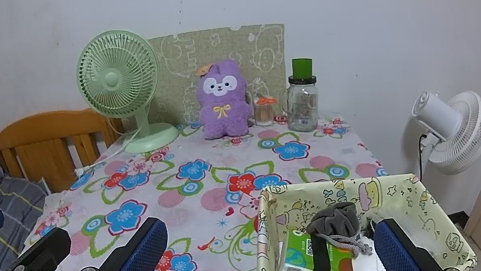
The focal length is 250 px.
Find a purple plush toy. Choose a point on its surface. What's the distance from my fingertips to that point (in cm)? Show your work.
Where the fingertips would meet: at (272, 218), depth ~ 12.9 cm
Purple plush toy: at (224, 100), depth ~ 63.6 cm
Forward = object depth - fingertip depth = 63.6 - 12.9 = 50.7 cm
Right of the fingertips ~ -11.9 cm
Down from the fingertips ~ -16.2 cm
Total distance = sqrt(forward**2 + right**2 + down**2) = sqrt(50.7**2 + (-11.9)**2 + (-16.2)**2) = 54.5 cm
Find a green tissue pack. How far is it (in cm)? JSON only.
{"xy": [304, 259], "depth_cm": 21.9}
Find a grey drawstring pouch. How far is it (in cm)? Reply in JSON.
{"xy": [335, 222], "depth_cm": 25.2}
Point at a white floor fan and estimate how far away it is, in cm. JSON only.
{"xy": [455, 131], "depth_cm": 62.5}
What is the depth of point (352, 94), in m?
0.774
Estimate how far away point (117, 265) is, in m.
0.067
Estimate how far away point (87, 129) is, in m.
0.715
